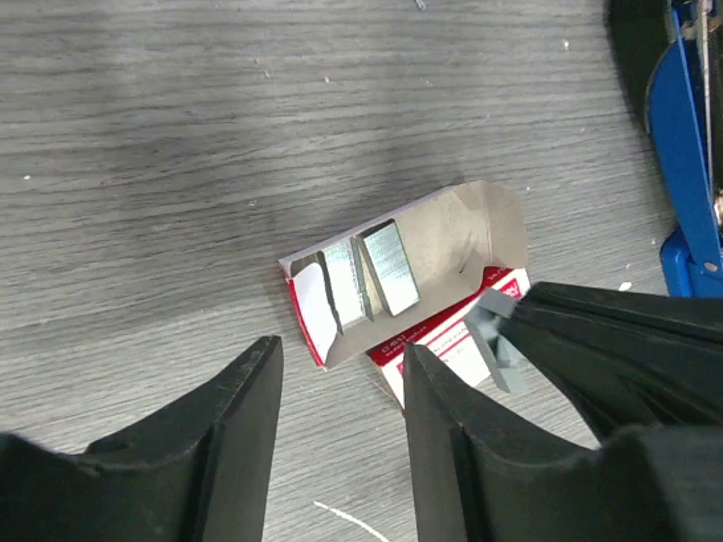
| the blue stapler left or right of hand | right |
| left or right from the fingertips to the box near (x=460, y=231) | right |
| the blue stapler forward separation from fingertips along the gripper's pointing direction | 98 mm |
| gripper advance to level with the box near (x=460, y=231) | 59 mm |
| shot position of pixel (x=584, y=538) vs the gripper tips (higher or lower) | lower |
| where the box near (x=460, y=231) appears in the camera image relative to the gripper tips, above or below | above |
